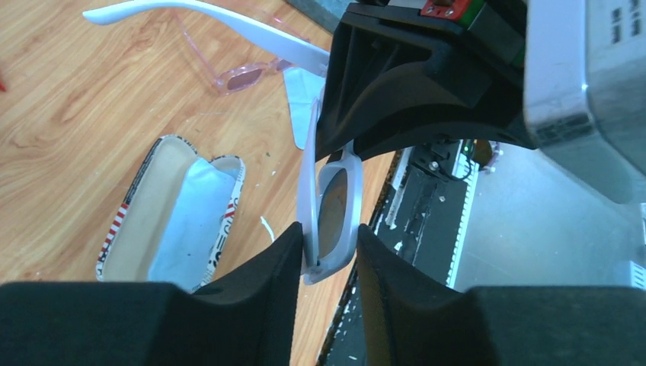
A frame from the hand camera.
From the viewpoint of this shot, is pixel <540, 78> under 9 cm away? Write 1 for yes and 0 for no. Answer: 1
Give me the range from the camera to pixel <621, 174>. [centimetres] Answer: 6.0 cm
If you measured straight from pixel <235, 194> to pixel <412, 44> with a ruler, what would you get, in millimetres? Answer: 260 mm
